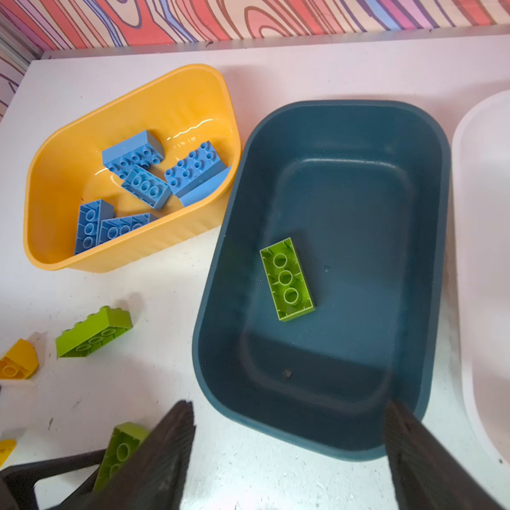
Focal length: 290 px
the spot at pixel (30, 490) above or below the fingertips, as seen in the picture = below
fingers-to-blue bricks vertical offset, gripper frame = 0.034 meters up
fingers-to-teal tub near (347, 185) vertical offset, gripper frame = 0.016 meters up
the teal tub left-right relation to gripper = right
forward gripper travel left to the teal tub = 0.222 meters
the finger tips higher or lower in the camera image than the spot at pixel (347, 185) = lower
